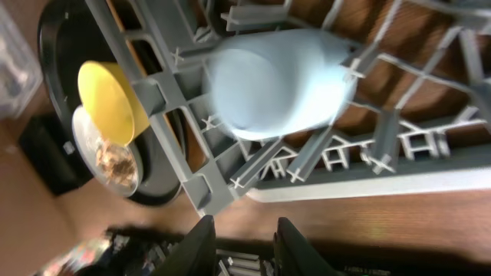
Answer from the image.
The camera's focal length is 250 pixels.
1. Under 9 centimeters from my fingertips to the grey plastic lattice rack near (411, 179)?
no
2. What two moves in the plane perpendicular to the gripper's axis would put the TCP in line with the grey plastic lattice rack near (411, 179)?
right by 13.1 centimeters, then down by 3.9 centimeters
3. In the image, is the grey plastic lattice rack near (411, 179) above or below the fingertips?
above
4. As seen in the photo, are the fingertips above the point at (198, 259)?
yes
